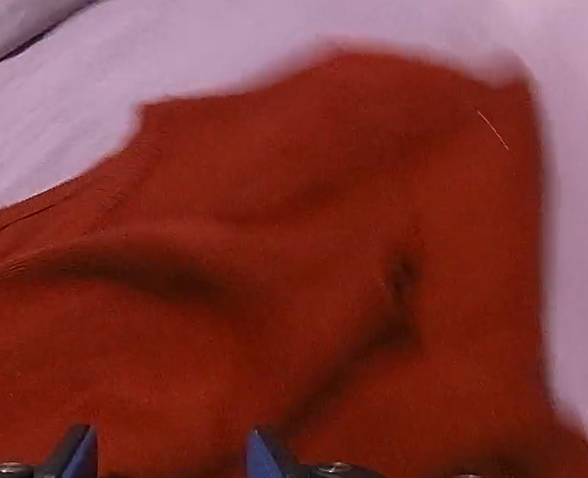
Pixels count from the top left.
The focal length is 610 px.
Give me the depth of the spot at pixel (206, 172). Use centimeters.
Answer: 25.2
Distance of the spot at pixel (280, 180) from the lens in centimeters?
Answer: 22.6
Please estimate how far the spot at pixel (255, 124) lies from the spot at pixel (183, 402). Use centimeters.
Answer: 13.7
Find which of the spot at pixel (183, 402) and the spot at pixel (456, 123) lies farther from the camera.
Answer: spot at pixel (456, 123)
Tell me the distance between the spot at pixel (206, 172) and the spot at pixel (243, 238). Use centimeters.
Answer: 5.7
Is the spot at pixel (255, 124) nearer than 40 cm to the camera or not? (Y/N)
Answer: Y
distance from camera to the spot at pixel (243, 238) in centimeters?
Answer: 20.5
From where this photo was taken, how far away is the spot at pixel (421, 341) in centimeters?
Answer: 15.7
